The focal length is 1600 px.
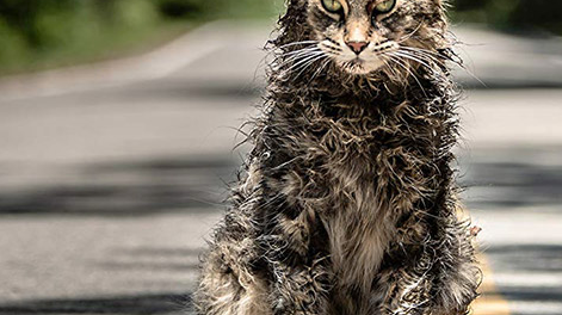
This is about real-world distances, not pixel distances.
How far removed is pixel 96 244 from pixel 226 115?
33.5ft

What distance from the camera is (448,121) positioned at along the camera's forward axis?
4.89 metres

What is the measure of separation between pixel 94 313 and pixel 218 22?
7004 centimetres

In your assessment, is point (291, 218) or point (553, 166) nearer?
point (291, 218)

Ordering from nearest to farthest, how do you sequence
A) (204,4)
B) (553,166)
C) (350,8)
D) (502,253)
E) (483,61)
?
(350,8) → (502,253) → (553,166) → (483,61) → (204,4)

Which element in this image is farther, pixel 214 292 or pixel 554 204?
pixel 554 204

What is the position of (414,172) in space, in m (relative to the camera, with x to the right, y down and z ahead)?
(0.40, 0.04, 4.74)

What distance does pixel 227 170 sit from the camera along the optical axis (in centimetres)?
1266

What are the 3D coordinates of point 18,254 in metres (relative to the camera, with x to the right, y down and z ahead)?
(-1.38, 0.51, 8.47)

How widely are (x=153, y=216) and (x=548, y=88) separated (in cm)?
1472

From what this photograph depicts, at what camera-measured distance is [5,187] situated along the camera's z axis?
1176 centimetres

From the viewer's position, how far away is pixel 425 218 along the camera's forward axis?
4.79m

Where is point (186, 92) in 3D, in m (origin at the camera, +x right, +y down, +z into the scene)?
(-1.42, -0.98, 24.08)

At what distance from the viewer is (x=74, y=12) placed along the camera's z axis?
44039mm

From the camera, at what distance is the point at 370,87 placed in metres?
4.74

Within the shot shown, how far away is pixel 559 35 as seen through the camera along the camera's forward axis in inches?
2058

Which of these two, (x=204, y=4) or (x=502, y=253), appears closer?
(x=502, y=253)

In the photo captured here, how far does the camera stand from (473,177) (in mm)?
11915

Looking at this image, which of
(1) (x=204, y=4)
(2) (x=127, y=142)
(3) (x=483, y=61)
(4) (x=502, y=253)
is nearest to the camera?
(4) (x=502, y=253)

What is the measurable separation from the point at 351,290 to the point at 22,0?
36.6 metres

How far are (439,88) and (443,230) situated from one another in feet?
1.42

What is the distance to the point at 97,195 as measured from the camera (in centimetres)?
1126

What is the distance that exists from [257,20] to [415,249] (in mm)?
74309
